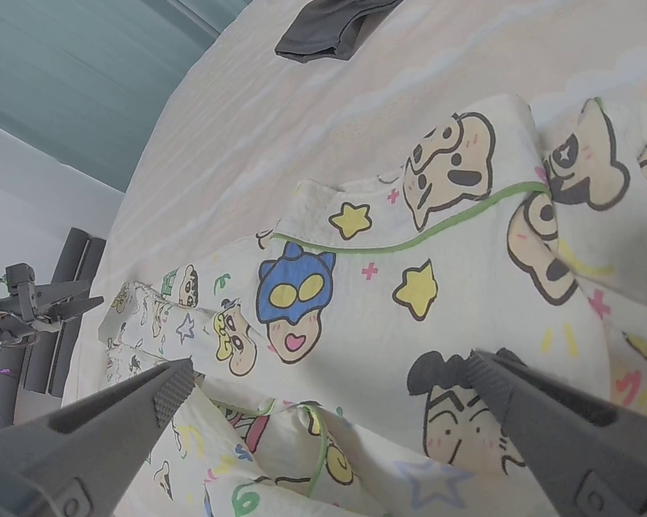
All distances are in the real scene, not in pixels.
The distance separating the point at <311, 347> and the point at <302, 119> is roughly 19 cm.
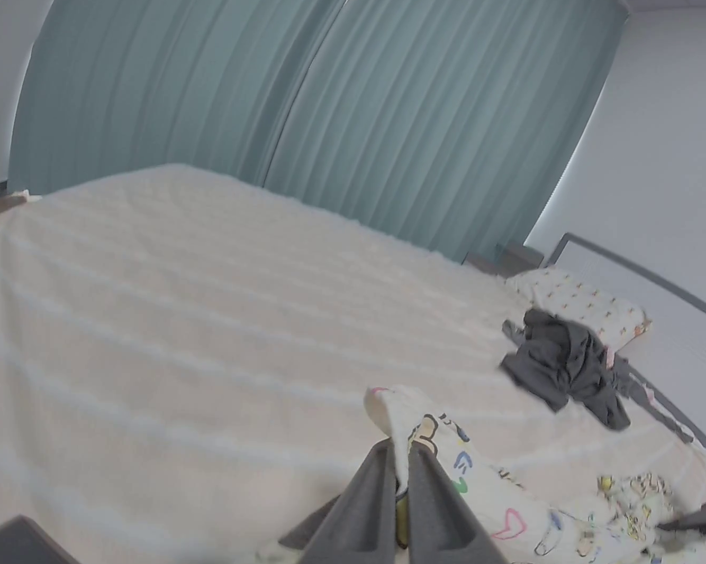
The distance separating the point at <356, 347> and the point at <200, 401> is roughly 20 cm.
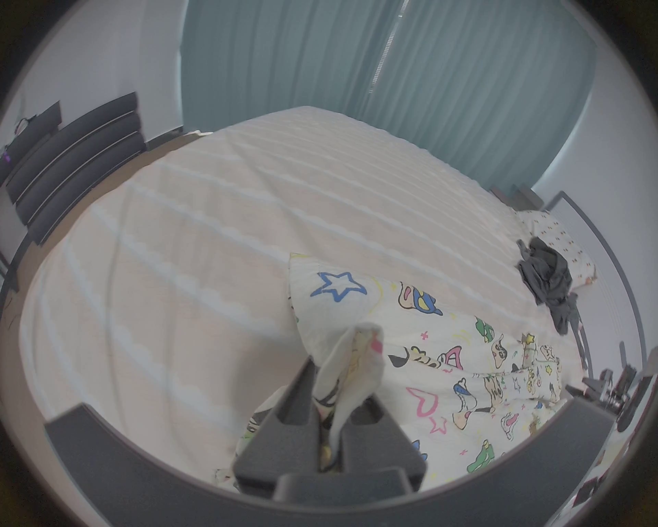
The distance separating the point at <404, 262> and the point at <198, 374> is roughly 25 cm.
